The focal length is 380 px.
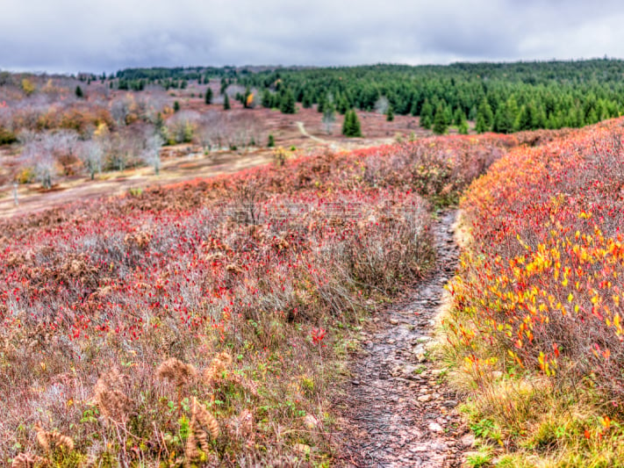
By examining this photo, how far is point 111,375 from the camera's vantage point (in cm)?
349

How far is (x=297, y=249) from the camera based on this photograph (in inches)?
294

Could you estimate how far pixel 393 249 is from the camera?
6.85 meters

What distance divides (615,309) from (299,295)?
372 cm

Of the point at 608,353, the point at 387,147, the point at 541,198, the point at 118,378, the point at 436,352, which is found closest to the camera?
the point at 608,353

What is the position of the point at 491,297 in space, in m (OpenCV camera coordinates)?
(2.08, 0.73, 4.43)

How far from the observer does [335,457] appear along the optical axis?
315 cm

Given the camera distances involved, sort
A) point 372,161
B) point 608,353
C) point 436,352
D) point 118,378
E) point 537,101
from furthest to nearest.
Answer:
point 537,101 → point 372,161 → point 436,352 → point 118,378 → point 608,353

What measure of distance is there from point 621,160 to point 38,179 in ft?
241

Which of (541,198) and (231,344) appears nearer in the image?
(231,344)

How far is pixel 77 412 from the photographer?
10.6ft

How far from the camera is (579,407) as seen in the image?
2960 millimetres

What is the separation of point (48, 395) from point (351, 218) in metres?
5.99

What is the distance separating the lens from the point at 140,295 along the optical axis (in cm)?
624

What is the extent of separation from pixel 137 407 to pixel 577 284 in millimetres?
3974

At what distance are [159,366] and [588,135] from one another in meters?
14.8

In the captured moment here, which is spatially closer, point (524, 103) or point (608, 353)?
point (608, 353)

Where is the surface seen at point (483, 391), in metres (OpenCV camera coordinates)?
(1.57, 1.44, 3.52)

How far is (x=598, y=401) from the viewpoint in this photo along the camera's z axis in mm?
2930

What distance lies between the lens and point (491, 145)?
1873cm

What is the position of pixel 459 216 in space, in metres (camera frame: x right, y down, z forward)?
(3.93, -0.47, 10.23)

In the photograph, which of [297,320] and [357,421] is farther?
[297,320]

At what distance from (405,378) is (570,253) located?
2278 mm
